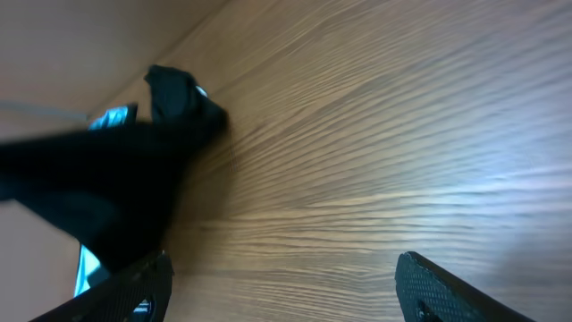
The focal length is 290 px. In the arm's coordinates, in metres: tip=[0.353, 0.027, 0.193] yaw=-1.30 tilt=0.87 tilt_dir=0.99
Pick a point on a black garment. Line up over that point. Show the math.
Black garment: pixel (110, 157)
Spot straight below the gripper: (427, 235)
Error right in the picture ~ -0.329 m
Error up in the picture ~ 0.085 m
Picture right, in the arm's axes = (cos(yaw), sin(yaw)) = (cos(-1.30), sin(-1.30)) = (0.267, -0.964)
Picture up, in the arm's axes = (-sin(yaw), cos(yaw)) = (0.964, 0.267)
Move = error right * picture right + error up * picture up = -0.329 * (0.267, -0.964) + 0.085 * (0.964, 0.267) = (-0.006, 0.340) m
Target = tip + move = (0.353, 0.027) + (-0.006, 0.340) = (0.347, 0.367) m
Distance to move = sqrt((-0.006)**2 + 0.340**2) = 0.340 m
Lined up to begin with (within 0.02 m)? 0.340 >= 0.02, so no
